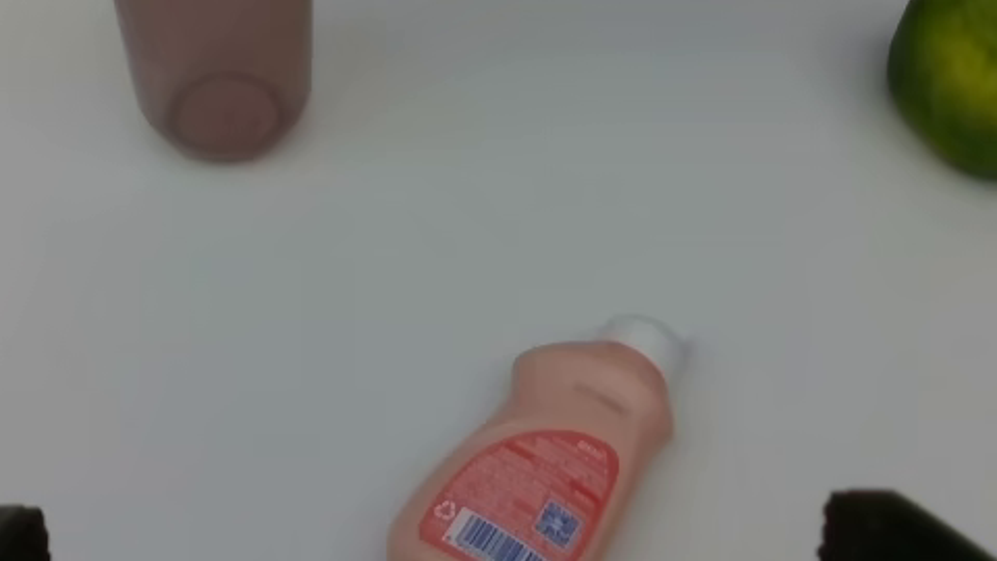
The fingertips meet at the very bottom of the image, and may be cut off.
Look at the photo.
the pink bottle separation from fingertips:
9 inches.
the green-yellow fruit L/R of the fingertips:
Right.
the green-yellow fruit offset from the gripper tips along pointing direction:
13 inches.
